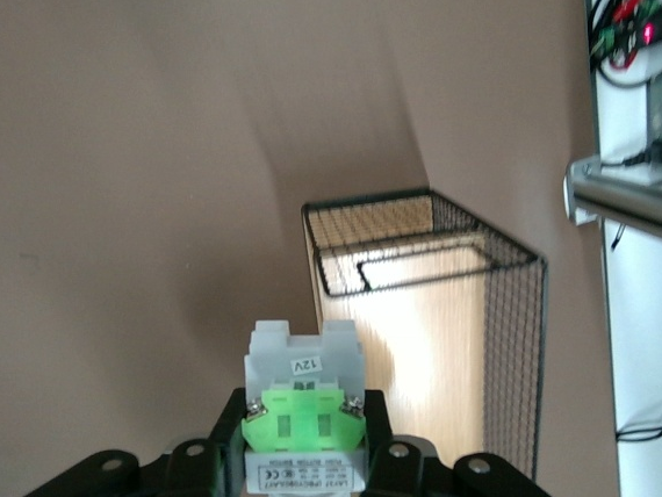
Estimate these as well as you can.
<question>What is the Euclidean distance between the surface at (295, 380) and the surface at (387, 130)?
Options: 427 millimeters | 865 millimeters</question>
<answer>427 millimeters</answer>
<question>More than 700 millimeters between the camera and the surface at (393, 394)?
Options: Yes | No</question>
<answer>No</answer>
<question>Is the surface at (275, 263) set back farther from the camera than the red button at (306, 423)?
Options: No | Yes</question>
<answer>Yes</answer>
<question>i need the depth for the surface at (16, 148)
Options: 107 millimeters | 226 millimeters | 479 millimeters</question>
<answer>479 millimeters</answer>
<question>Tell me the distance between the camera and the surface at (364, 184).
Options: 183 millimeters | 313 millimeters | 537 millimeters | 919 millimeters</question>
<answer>537 millimeters</answer>
